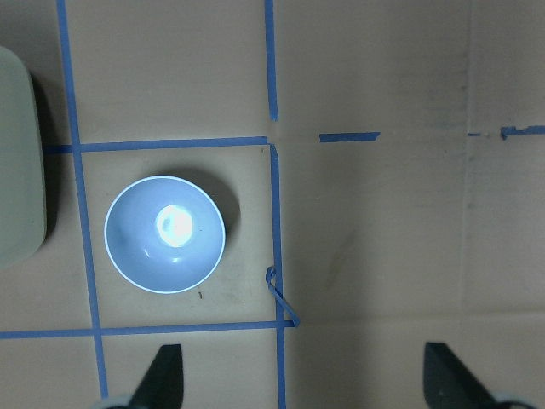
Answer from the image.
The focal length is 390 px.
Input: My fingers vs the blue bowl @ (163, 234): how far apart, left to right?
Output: Left by 15.3 cm.
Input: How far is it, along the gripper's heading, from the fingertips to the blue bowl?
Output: 33.7 cm.
